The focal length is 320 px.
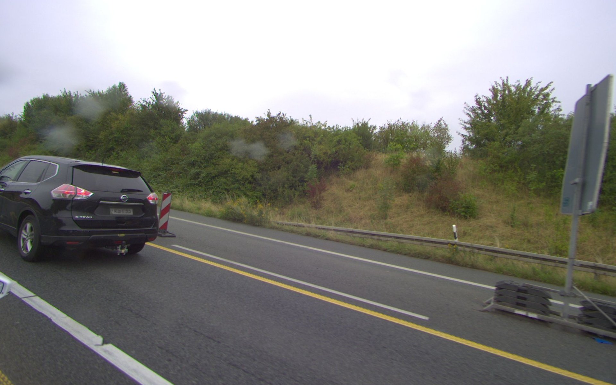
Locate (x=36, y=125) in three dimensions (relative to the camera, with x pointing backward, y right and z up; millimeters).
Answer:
(-49578, -42798, 11336)

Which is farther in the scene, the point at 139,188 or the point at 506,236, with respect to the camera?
the point at 506,236

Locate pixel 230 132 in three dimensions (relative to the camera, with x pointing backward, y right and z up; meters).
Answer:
(-28.28, -7.06, 5.88)

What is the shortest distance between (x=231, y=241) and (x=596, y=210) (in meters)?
8.19

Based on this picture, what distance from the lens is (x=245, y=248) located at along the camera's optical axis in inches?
342

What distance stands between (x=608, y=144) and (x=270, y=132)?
21.6 metres

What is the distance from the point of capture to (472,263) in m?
10.4

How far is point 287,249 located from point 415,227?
348 inches

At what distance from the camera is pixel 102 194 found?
4.68 m

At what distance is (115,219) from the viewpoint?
483 centimetres

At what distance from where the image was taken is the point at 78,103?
157 ft

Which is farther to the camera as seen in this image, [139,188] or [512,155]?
[512,155]

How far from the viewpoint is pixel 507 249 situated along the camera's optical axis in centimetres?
1289

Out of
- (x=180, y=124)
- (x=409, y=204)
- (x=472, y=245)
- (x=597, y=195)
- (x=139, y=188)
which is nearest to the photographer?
(x=597, y=195)

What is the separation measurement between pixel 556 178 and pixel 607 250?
4.98 meters

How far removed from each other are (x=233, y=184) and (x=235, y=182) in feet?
1.15

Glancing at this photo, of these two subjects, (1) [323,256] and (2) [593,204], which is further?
(1) [323,256]

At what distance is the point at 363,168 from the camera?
23.2 m

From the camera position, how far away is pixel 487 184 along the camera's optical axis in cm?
1809

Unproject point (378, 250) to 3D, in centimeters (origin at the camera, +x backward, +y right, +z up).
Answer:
(-1183, 259, -177)

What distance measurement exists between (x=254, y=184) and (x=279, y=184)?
220 cm

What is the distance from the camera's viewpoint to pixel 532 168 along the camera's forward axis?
58.3ft

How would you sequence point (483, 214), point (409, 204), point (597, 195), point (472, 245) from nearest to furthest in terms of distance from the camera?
point (597, 195) → point (472, 245) → point (483, 214) → point (409, 204)
